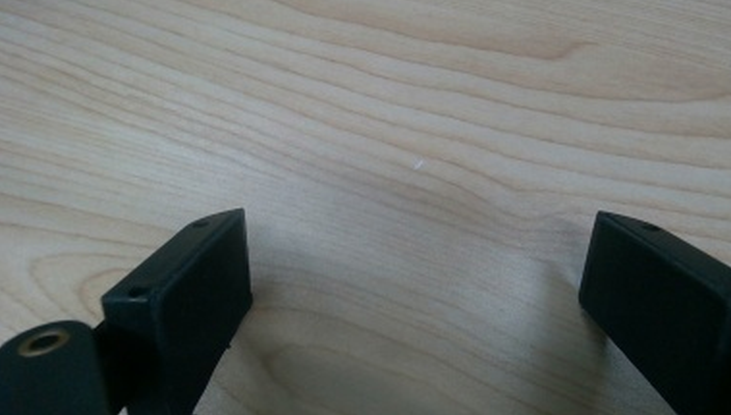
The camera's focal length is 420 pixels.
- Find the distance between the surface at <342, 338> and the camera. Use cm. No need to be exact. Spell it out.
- eleven centimetres
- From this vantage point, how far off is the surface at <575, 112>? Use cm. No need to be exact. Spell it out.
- thirteen centimetres
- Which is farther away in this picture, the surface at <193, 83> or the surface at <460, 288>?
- the surface at <193, 83>
